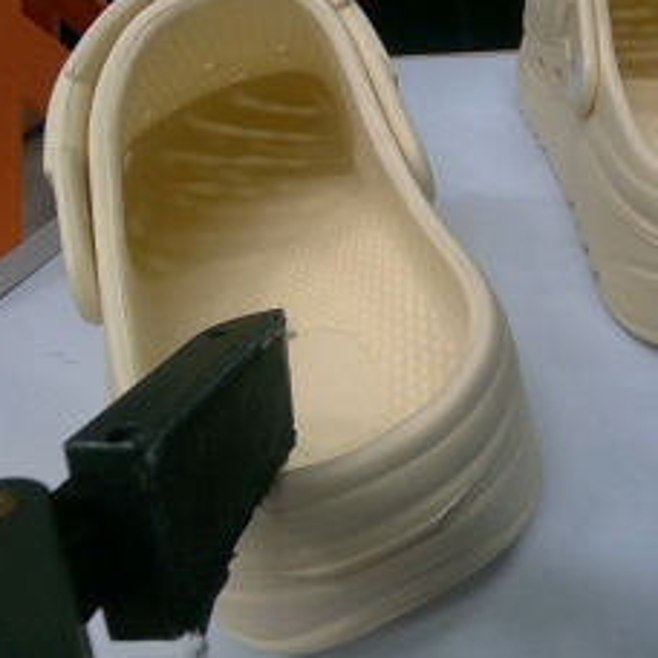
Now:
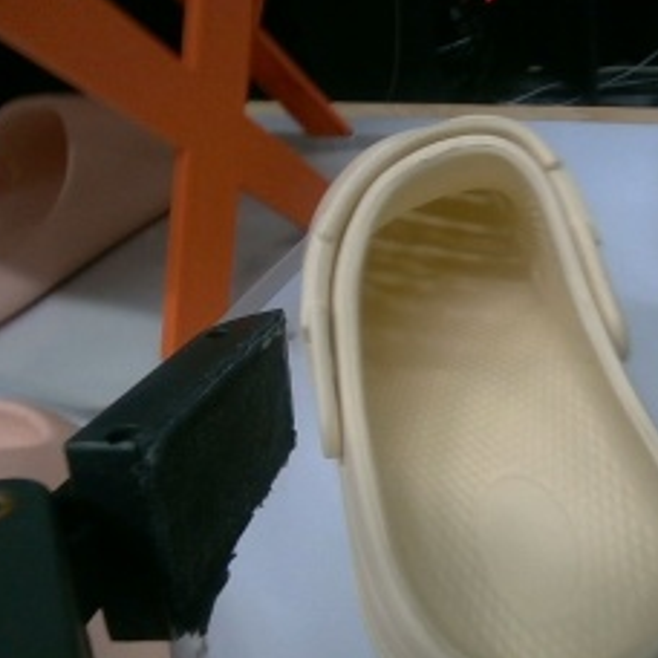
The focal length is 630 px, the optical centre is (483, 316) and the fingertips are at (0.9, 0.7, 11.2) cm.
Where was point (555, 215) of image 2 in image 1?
[347, 52]
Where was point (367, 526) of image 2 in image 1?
[118, 379]
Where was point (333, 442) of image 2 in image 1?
[88, 297]
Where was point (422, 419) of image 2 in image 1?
[224, 297]
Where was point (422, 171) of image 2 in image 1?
[192, 9]
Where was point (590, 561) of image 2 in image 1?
[390, 389]
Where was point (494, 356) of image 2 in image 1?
[309, 233]
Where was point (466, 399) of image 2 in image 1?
[273, 273]
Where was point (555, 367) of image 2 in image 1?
[368, 229]
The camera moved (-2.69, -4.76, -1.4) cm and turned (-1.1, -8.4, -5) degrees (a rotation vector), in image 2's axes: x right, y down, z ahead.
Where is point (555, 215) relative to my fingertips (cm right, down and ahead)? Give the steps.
Match in image 1: (347, 52)
Lens distortion: small
Corrected for the turn = (347, 52) rotated by (1.1, 8.4, 5) degrees = (464, 36)
Shift in y = 36 - 215 = -179 px
Pixels from centre = 36 - 316 = -280 px
Depth = (focal length * move down - pixels from centre * move ahead) / shift = (630 * (-4.76) - (-280) * (-1.4)) / (-179) = (-2998.8 - 392) / (-179) = -3390.8 / (-179) = 18.9 cm
Right of the camera = (x - centre x) * depth / focal length = (555 - 483) * 18.9 / 630 = 2.2 cm
Down from the camera = (y - centre y) * depth / focal length = (215 - 316) * 18.9 / 630 = -3.0 cm
From the fingertips = (right, down, depth) - fingertips = (2.2, -3.0, 18.9) - (0.9, 0.7, 11.2) = (1.3, -3.7, 7.7) cm
If I closed now, would that point be between the fingertips? no
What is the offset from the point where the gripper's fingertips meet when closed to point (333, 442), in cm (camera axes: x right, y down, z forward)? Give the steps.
Match in image 1: (88, 297)
Lens distortion: small
Corrected for the turn = (88, 297) rotated by (1.1, 8.4, 5) degrees = (209, 259)
Shift in y = 259 - 442 = -183 px
Pixels from centre = 259 - 316 = -57 px
Depth = (focal length * move down - pixels from centre * move ahead) / shift = (630 * (-4.76) - (-57) * (-1.4)) / (-183) = (-2998.8 - 79.8) / (-183) = -3078.6 / (-183) = 16.8 cm
Right of the camera = (x - centre x) * depth / focal length = (333 - 483) * 16.8 / 630 = -4.0 cm
Down from the camera = (y - centre y) * depth / focal length = (442 - 316) * 16.8 / 630 = 3.4 cm
From the fingertips = (right, down, depth) - fingertips = (-4.0, 3.4, 16.8) - (0.9, 0.7, 11.2) = (-4.9, 2.7, 5.6) cm
If I closed now, would that point be between the fingertips? no
